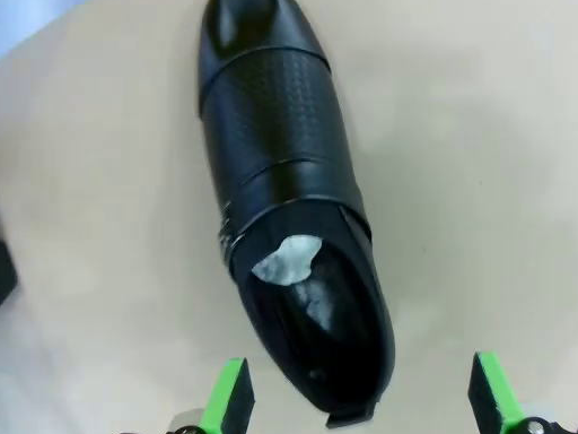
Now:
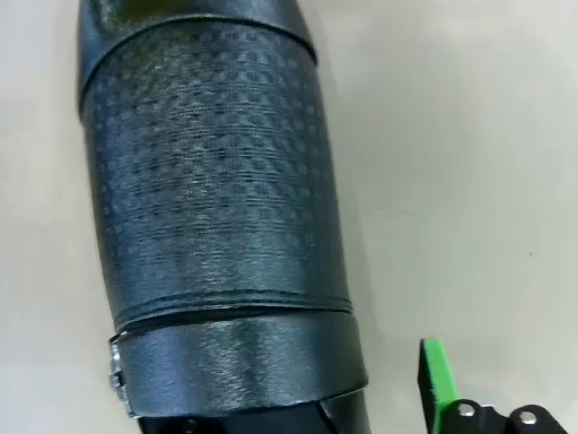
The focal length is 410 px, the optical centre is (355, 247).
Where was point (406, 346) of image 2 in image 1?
[407, 259]
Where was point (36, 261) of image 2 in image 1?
[145, 222]
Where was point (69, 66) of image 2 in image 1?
[179, 89]
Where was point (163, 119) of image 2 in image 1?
[258, 94]
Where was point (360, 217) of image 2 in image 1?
[364, 167]
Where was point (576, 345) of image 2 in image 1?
[537, 256]
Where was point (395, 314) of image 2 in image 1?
[395, 233]
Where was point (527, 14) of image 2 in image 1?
[445, 35]
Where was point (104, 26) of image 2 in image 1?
[218, 57]
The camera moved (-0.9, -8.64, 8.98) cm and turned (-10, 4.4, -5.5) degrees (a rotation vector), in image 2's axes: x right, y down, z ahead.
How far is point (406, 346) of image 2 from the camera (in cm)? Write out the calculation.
In image 1: (407, 259)
Lens distortion: small
With the camera's turn undone = (407, 259) rotated by (10, -4.4, 5.5) degrees = (378, 191)
Shift in y = 191 - 346 = -155 px
Pixels from centre = 191 - 247 = -56 px
Depth = (focal length * move down - pixels from centre * move ahead) / shift = (410 * (-8.64) - (-56) * 8.98) / (-155) = (-3542.4 - (-502.88)) / (-155) = -3039.52 / (-155) = 19.6 cm
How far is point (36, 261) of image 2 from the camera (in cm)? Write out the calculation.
In image 1: (145, 222)
Lens distortion: too large to triangulate
Depth ~ 16.1 cm
